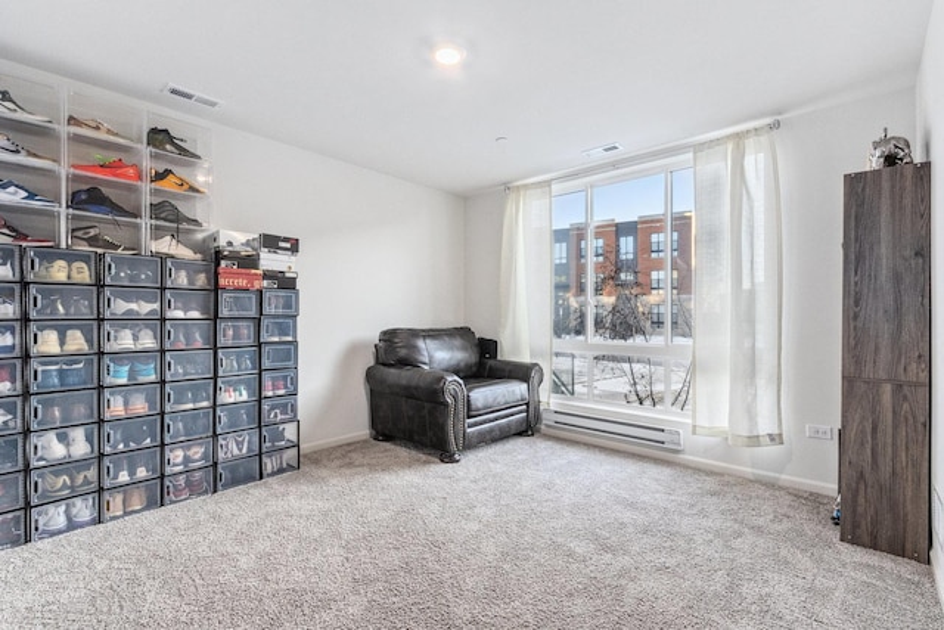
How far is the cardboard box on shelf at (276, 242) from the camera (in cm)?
339.3
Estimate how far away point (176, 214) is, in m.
3.045
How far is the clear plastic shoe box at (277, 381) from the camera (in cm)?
338.5
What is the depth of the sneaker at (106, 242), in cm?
275.0
